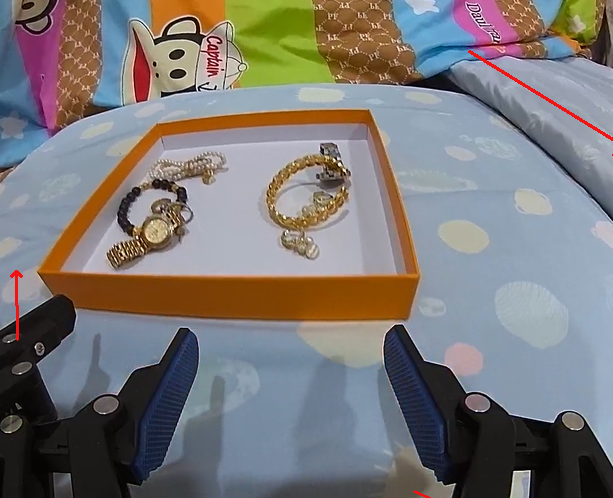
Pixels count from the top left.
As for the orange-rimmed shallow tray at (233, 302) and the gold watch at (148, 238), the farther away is the gold watch.
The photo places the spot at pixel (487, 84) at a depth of 39.8 centimetres.
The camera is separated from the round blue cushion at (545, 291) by 17.6 centimetres.
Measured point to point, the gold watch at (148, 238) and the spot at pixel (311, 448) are 16.2 centimetres apart.
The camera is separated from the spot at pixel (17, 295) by 18.9 centimetres.
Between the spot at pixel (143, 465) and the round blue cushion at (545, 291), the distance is 21.5 centimetres.
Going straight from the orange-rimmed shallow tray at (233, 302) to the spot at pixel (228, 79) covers 46.9 centimetres.
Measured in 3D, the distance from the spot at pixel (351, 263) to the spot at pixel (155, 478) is 15.1 centimetres.
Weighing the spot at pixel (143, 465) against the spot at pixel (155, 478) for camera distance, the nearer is the spot at pixel (143, 465).
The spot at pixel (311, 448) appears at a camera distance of 12.6 centimetres.
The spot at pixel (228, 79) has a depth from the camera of 51.3 centimetres.
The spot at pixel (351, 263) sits 20.2 centimetres from the camera.
